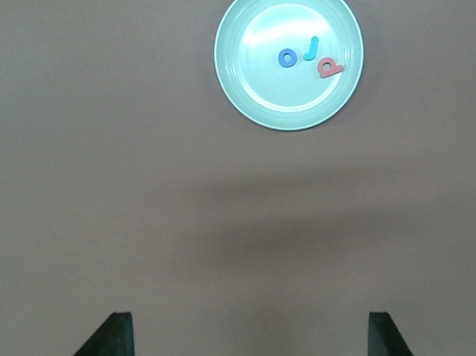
Q: Work out how far the blue plate is from the camera's viewpoint. [mm]
A: 537
Q: Does the blue plate measure wider than 290 mm across?
A: no
